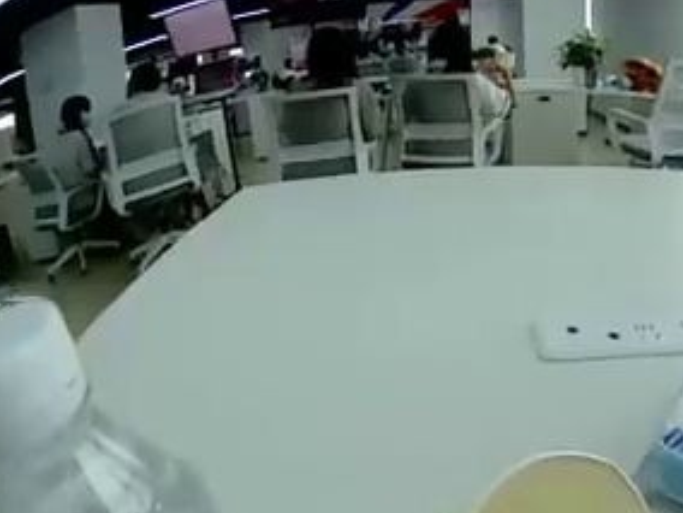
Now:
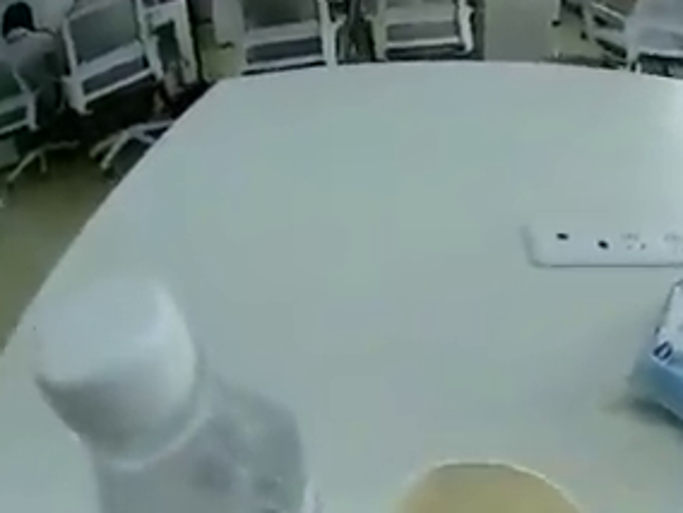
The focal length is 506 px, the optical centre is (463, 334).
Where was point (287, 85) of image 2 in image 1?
[310, 190]
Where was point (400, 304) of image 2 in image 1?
[398, 402]
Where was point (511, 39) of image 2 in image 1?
[538, 152]
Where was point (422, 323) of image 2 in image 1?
[419, 421]
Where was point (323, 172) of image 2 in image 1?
[336, 273]
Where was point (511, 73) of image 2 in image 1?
[528, 175]
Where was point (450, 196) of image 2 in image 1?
[460, 295]
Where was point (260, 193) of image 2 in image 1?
[273, 293]
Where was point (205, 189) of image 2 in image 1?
[221, 286]
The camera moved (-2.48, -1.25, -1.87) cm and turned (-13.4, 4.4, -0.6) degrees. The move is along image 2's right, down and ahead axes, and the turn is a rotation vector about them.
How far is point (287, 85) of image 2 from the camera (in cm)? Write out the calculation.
In image 1: (310, 190)
Lens distortion: too large to triangulate
Depth by eye ≈ 76.7 cm
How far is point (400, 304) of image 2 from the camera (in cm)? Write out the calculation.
In image 1: (398, 402)
Lens distortion: small
Corrected for the turn = (398, 402) rotated by (13.4, -4.4, 0.6) degrees = (358, 282)
Shift in x = 358 - 400 = -42 px
Pixels from centre = 358 - 463 = -105 px
Depth = (focal length × move right - pixels from centre × move ahead) / shift = (506 × (-2.48) - (-105) × (-1.87)) / (-42) = (-1254.88 - 196.35) / (-42) = -1451.23 / (-42) = 34.6 cm
